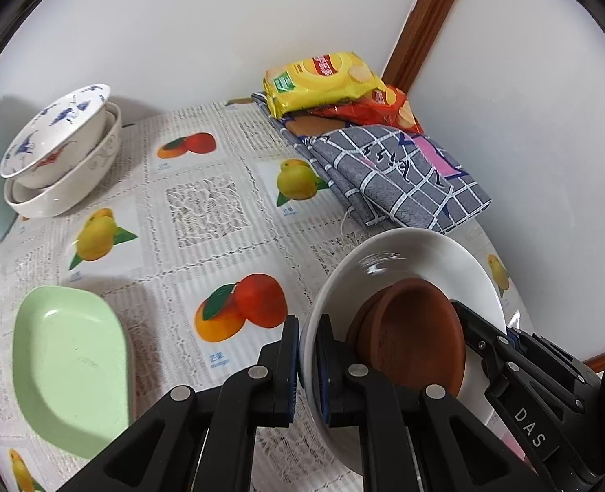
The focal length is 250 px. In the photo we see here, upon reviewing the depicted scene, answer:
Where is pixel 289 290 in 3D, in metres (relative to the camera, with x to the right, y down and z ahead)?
(-0.013, 0.042, 0.231)

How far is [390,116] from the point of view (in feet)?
1.222

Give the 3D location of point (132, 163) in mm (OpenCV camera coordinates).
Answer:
(-227, -114, 267)

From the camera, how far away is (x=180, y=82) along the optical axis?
316mm

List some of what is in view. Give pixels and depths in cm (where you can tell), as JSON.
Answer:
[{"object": "pale green plate", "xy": [72, 367]}, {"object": "folded grey checked cloth", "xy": [391, 179]}, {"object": "white deep plate", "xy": [411, 252], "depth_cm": 12.5}, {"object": "fruit-print tablecloth", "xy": [203, 211], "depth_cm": 25.4}]

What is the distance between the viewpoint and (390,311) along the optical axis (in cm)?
10.8

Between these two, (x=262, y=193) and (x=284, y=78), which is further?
(x=284, y=78)

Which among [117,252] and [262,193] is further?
[262,193]

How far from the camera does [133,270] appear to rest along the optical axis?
0.662ft

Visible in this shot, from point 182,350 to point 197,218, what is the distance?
0.135 m

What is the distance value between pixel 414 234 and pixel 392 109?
35.4 cm

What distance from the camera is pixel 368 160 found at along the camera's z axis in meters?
0.304

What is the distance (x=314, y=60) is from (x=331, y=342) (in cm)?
41.0

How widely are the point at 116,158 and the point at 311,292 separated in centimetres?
32.3

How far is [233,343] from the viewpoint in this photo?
0.196 meters

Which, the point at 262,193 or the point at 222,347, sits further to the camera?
the point at 262,193

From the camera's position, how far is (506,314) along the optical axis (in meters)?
0.271

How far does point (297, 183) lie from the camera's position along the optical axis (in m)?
0.303
